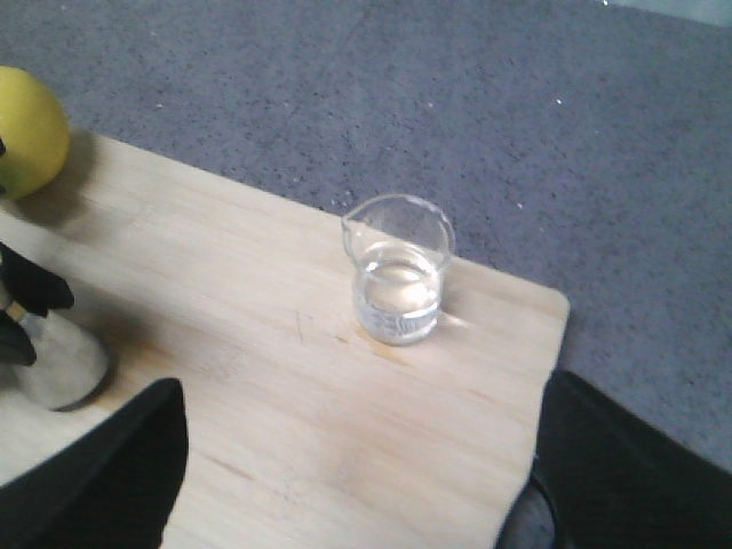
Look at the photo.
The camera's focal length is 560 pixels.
**find the forward offset of the lemon @ (34, 126) from the fingertips along the gripper's pointing direction
I need it in m.**
0.221 meters.

**Where does the lemon @ (34, 126) sit laterally compared with the fingertips? I need it in m.**
Left by 0.181 meters.

